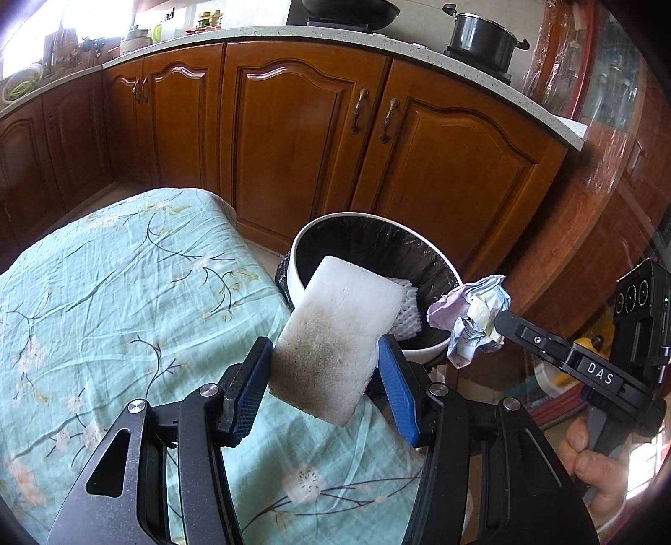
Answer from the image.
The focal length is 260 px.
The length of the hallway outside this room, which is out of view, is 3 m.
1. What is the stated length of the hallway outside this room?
3 m.
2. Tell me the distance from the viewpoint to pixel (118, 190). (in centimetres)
107.3
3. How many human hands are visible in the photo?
One hand.
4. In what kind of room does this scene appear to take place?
The scene appears to take place in a kitchen.
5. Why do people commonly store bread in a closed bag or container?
People do so to keep the bread from drying out and becoming stale.
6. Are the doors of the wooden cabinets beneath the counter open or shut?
They are shut.
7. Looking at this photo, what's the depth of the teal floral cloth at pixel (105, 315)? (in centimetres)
18.8
